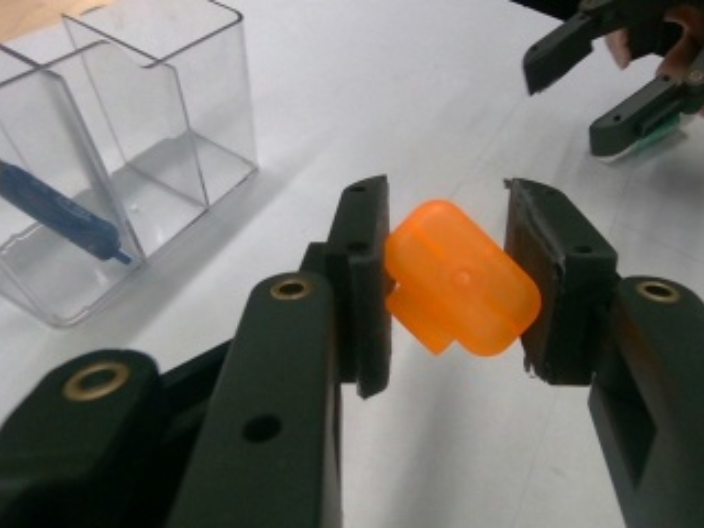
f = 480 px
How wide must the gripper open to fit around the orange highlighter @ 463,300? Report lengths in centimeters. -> 3.1 cm
